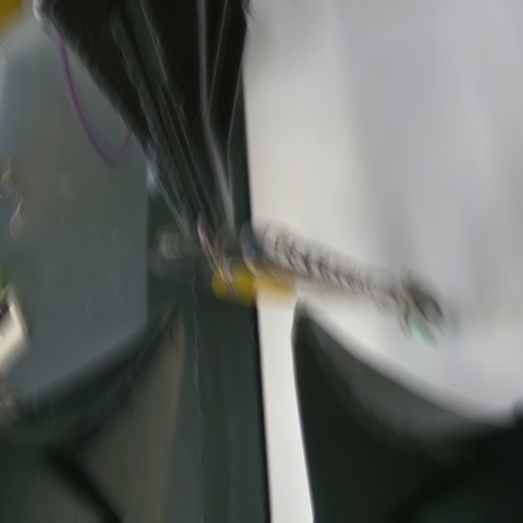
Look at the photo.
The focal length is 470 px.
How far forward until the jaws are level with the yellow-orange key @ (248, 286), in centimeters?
Approx. 2.8 cm
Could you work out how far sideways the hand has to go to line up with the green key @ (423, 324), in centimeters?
13.1 cm to the right
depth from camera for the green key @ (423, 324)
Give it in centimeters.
Approx. 33.7 cm
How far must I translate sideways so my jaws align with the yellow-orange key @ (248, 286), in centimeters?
0.4 cm to the right
